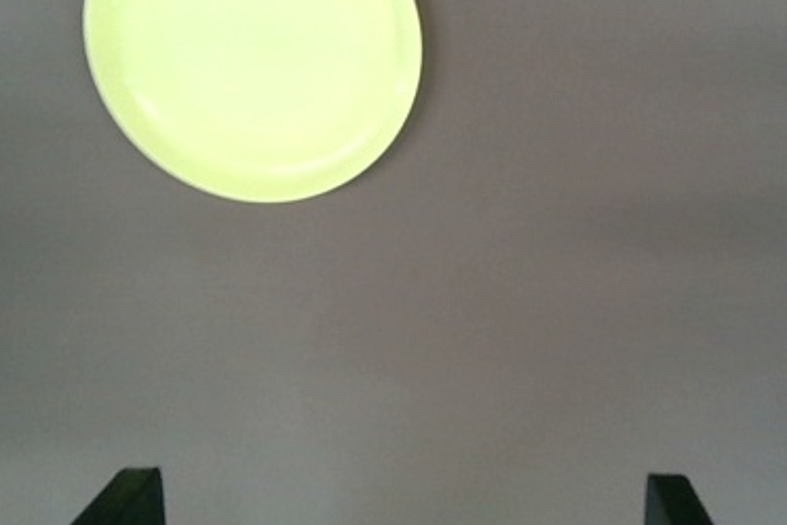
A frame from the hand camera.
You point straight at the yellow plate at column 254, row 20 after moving 0.11 meters left and 0.12 meters up.
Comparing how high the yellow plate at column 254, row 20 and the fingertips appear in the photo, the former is higher.
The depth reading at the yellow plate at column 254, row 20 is 0.46 meters.
